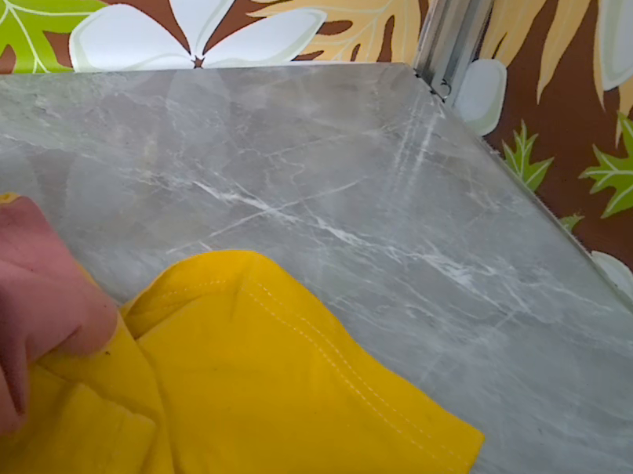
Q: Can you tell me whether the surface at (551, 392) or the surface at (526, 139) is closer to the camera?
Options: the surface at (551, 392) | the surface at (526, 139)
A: the surface at (551, 392)
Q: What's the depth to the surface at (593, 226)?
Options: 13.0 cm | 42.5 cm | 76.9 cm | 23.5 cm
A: 42.5 cm
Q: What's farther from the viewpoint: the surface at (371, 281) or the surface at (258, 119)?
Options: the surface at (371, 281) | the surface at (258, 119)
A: the surface at (258, 119)
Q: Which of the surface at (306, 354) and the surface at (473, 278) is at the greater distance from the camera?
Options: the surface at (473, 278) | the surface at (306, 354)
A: the surface at (473, 278)
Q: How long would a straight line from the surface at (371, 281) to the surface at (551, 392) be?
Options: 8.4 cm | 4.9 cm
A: 8.4 cm
